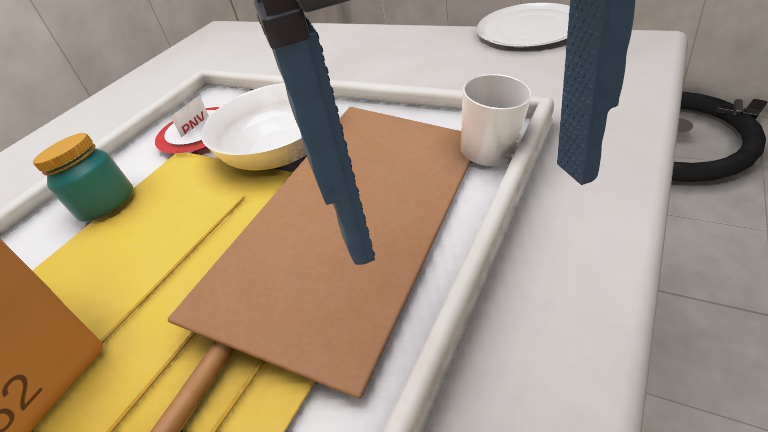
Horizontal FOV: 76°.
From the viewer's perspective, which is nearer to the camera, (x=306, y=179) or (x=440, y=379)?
(x=440, y=379)

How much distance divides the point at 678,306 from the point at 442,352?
1.094m

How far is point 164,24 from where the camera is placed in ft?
4.707

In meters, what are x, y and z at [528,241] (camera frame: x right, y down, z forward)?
(0.142, 0.025, 0.480)

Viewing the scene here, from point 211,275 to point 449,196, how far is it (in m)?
0.249

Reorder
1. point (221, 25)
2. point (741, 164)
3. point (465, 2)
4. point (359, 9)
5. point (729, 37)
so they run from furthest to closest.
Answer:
point (359, 9) → point (465, 2) → point (729, 37) → point (741, 164) → point (221, 25)

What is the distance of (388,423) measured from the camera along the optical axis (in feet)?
1.084

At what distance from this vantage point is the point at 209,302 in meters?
0.422

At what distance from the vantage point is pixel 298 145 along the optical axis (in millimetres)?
578

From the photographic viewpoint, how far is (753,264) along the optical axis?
4.151 ft

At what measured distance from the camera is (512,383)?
37.5cm

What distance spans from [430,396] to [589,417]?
0.113m

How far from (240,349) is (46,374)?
157 millimetres

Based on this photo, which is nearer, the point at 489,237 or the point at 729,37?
the point at 489,237

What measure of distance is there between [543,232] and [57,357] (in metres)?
0.445

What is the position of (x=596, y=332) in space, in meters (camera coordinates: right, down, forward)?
(0.172, 0.094, 0.395)

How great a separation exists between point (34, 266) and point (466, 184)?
500 millimetres

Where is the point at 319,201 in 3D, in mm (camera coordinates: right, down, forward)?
(-68, -15, 513)

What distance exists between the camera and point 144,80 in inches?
37.62

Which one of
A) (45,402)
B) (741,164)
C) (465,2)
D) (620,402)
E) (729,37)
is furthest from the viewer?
(465,2)

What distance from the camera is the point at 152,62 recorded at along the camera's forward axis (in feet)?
3.354

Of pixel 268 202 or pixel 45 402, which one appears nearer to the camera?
pixel 45 402

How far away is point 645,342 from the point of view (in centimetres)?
38.7
